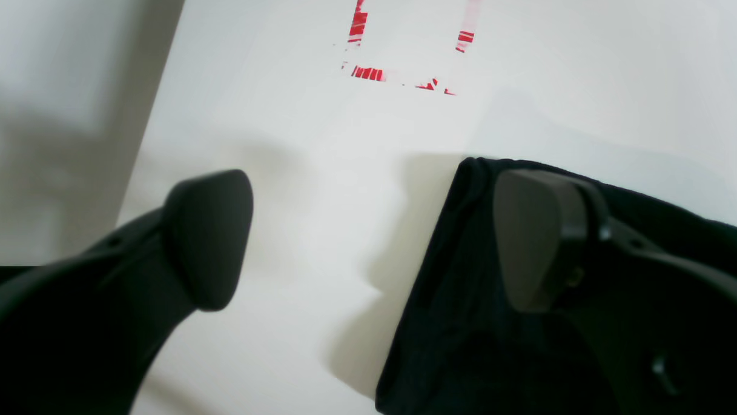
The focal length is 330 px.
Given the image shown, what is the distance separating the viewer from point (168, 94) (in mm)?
267

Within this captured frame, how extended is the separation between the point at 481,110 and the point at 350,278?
0.136m

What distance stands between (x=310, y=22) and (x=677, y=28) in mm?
237

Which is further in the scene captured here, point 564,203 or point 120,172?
point 120,172

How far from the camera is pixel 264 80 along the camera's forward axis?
24.9 centimetres

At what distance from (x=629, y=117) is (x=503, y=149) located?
73 mm

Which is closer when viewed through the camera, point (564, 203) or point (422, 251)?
point (564, 203)

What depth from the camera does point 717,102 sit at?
17.5 centimetres

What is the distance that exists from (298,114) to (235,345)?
0.538ft

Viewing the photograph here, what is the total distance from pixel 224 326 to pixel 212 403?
0.166 ft

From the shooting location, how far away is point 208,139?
0.253m

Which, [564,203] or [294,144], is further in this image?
[294,144]

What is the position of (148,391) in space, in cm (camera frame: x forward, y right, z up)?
(23.4, -15.5, -13.0)

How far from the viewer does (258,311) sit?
0.731 ft

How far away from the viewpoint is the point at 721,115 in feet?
0.569

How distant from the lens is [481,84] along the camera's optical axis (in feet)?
0.687

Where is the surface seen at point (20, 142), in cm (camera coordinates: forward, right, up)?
(31.5, -32.4, 6.1)

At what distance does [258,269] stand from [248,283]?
0.012m

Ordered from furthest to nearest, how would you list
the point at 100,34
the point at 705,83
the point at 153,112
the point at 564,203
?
the point at 100,34 > the point at 153,112 > the point at 705,83 > the point at 564,203

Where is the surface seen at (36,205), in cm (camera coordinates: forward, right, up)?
(31.7, -31.2, 0.2)

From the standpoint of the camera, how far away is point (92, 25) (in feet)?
1.101

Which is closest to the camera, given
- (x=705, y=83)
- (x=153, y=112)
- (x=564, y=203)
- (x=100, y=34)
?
(x=564, y=203)

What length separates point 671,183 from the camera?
175 millimetres
